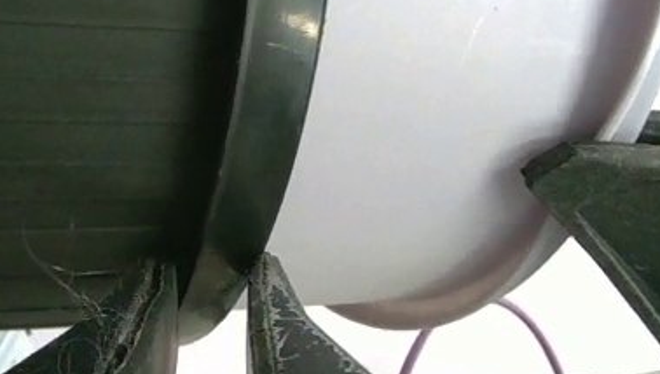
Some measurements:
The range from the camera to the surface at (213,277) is 133 millimeters.
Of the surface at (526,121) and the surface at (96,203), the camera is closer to the surface at (96,203).
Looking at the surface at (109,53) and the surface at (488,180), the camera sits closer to the surface at (109,53).
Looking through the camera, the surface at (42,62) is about 104 millimeters away.
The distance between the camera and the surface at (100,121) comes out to 111 millimeters.
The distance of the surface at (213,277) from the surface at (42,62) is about 49 millimeters.
